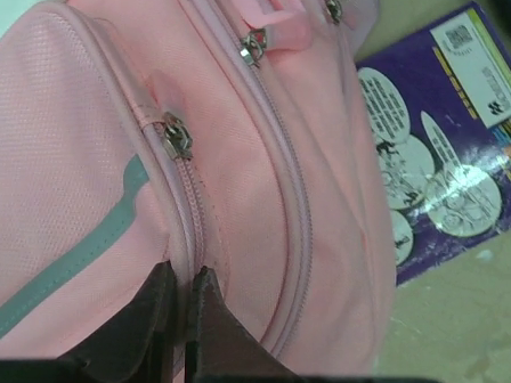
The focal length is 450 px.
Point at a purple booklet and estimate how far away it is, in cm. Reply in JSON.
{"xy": [472, 154], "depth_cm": 26.1}
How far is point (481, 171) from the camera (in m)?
0.261
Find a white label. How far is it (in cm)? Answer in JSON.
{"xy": [468, 51], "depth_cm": 26.3}
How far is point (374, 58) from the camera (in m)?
0.269
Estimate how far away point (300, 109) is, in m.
0.169
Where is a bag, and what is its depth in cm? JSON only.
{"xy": [163, 111], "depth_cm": 15.1}
